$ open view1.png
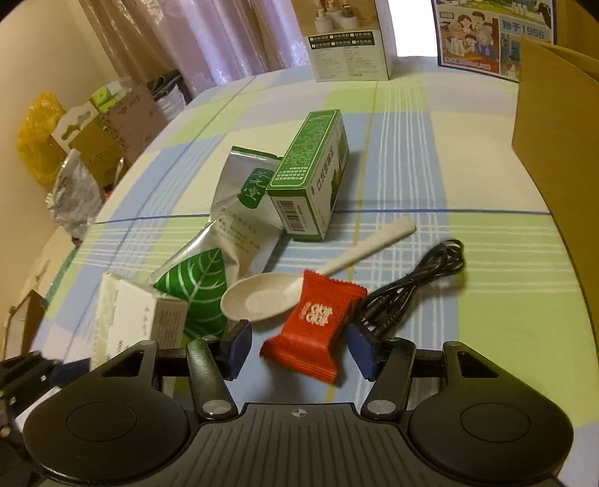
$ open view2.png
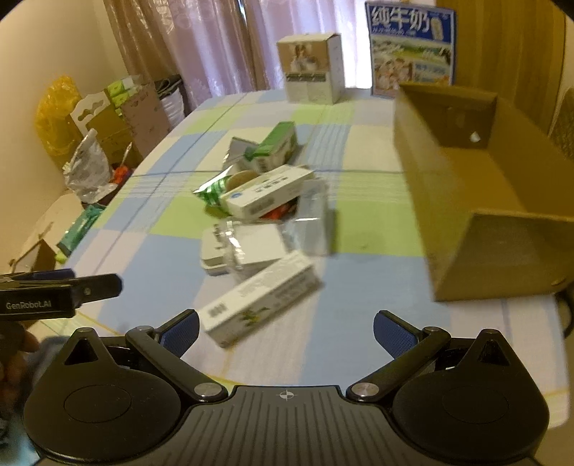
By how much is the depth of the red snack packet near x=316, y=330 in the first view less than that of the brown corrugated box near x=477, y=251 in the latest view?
2.8cm
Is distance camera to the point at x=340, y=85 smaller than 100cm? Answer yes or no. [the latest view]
yes
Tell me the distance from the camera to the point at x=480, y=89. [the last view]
55.3cm
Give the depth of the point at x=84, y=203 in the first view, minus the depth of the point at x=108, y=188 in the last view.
-13.9cm
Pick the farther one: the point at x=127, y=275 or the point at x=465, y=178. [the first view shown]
the point at x=127, y=275
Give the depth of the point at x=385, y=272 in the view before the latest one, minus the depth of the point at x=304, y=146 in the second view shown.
-30.4cm
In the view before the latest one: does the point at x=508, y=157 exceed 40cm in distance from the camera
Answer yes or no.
no
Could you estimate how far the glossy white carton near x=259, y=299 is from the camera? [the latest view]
25.5cm
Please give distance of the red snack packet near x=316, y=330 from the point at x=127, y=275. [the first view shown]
23.0cm
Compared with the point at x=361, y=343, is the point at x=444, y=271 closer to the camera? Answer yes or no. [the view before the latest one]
no
